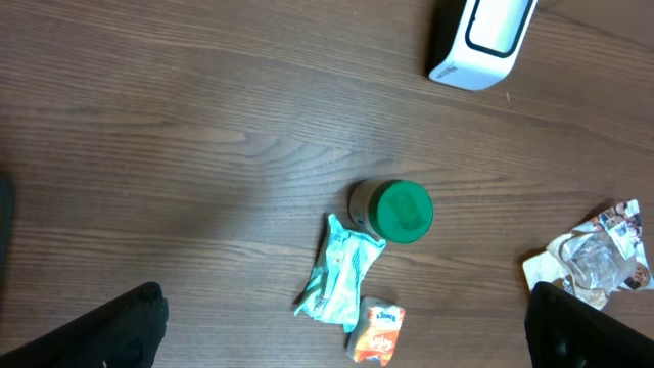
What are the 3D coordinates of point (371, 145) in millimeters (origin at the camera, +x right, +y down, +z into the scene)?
(54, -49, 419)

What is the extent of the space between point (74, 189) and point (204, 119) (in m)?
0.15

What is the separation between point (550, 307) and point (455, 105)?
40.9 centimetres

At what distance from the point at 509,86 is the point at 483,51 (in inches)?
4.85

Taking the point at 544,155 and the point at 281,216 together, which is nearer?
the point at 281,216

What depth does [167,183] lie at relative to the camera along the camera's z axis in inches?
13.97

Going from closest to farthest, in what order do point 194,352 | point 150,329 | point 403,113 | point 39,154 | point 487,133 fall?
point 150,329
point 39,154
point 194,352
point 403,113
point 487,133

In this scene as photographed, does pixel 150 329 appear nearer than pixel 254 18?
Yes

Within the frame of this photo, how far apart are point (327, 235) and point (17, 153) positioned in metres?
0.32

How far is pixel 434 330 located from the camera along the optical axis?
0.45m

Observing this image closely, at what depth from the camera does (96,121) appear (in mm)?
335

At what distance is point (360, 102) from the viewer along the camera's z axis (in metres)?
0.41

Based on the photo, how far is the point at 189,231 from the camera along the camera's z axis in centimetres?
36.2

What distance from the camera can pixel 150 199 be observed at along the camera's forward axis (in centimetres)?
35.1

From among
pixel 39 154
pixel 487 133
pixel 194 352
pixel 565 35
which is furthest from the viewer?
pixel 565 35

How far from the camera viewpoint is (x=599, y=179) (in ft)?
1.74

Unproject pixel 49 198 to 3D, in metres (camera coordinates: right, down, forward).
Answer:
(-0.276, 0.014, 0.325)

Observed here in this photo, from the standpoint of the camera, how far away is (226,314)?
0.38 metres

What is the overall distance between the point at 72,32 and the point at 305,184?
0.28m

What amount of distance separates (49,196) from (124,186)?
67mm

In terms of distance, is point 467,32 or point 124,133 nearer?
point 124,133

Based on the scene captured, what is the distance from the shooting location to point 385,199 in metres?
0.34

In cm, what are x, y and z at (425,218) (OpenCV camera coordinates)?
(10.2, 3.5, 34.8)
